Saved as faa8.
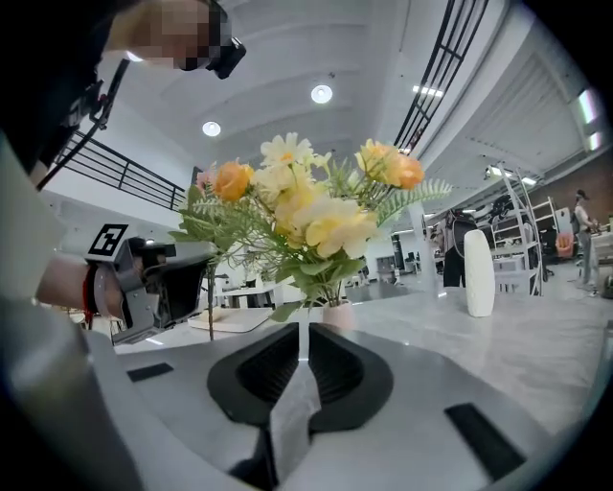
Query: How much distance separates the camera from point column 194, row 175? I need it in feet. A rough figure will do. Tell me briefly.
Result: Roughly 11 feet from the viewpoint.
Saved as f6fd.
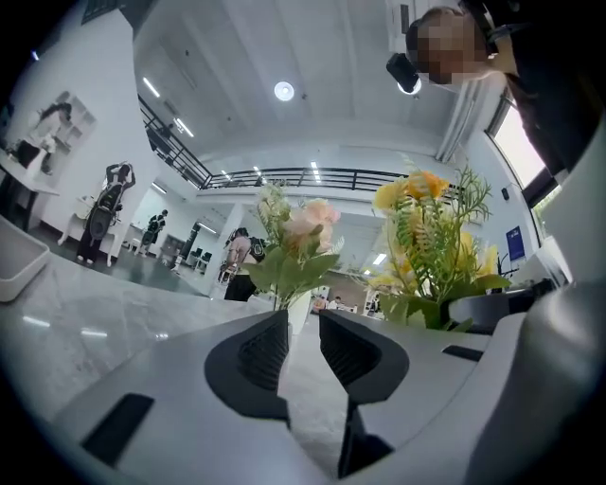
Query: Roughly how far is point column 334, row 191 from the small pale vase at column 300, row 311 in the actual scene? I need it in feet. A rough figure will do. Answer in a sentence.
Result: It comes to 9 feet.
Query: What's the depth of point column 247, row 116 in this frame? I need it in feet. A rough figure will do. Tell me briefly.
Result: About 11 feet from the camera.
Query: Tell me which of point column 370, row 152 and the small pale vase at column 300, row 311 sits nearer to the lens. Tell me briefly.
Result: Closer: the small pale vase at column 300, row 311
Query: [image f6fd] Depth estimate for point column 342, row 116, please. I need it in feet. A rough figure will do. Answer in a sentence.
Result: I'd estimate 10 feet.
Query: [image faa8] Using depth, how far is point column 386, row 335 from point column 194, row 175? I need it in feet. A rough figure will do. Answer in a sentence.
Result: The distance is about 18 feet.
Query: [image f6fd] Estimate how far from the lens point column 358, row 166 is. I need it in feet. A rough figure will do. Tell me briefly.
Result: Somewhere near 12 feet.
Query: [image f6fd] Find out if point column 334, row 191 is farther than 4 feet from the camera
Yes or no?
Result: yes
